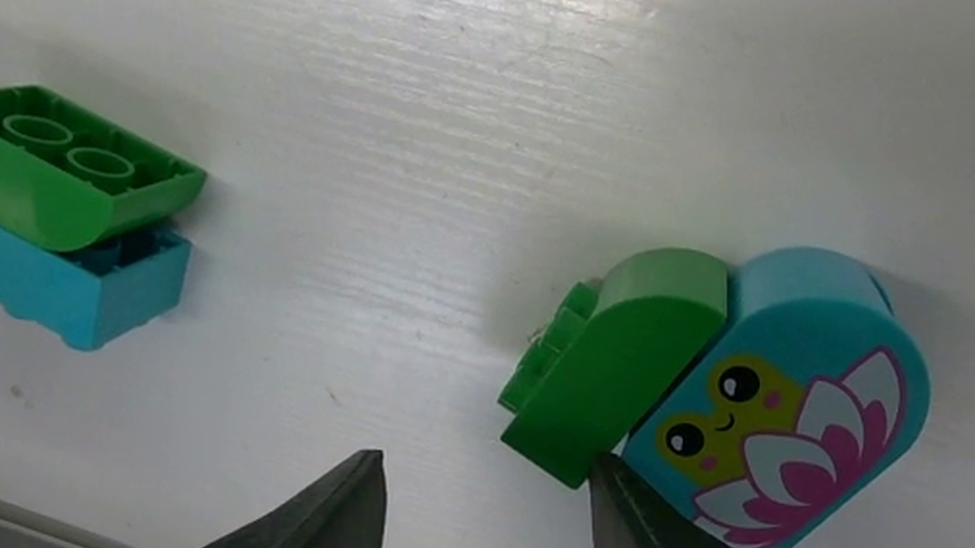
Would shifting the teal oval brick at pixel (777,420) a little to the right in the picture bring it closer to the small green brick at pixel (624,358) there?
No.
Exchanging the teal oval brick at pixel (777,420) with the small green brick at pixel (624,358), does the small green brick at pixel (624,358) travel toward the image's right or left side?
Right.
